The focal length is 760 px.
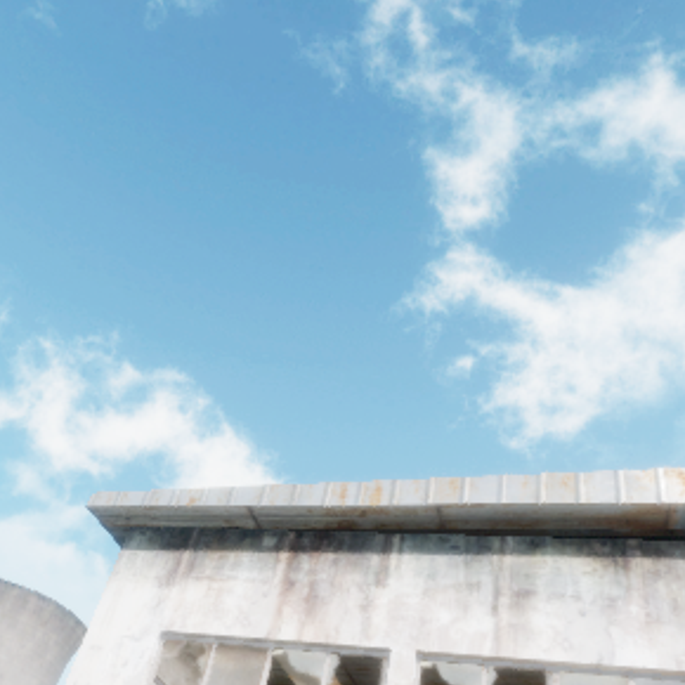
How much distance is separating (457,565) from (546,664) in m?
1.87

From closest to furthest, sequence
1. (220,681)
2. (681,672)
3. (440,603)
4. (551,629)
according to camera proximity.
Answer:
(681,672) → (551,629) → (440,603) → (220,681)

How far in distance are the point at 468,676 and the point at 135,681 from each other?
7614mm

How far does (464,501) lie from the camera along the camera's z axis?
1108 centimetres

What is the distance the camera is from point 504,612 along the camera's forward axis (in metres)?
10.3

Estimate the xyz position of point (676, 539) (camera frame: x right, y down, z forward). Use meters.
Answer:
(4.79, 2.91, 10.71)

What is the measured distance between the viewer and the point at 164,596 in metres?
11.9

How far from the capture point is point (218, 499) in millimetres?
12278

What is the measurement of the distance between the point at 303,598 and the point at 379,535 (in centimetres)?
155

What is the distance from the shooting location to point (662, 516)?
1049cm

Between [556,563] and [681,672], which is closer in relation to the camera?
[681,672]

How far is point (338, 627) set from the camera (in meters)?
10.8

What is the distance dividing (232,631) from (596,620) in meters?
5.27

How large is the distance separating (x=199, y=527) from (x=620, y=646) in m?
6.88

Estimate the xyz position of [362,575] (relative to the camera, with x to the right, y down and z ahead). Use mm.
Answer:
(303, 3648, 11297)

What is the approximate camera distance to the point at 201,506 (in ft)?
40.3

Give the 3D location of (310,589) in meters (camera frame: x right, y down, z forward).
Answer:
(-0.49, 3.89, 11.33)

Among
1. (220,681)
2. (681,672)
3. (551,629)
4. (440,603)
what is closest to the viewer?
(681,672)

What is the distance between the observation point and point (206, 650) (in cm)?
1481

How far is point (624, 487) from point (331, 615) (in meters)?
4.61

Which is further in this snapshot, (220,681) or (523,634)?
(220,681)

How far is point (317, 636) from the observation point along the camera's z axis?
1073 cm

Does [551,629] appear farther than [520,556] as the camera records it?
No
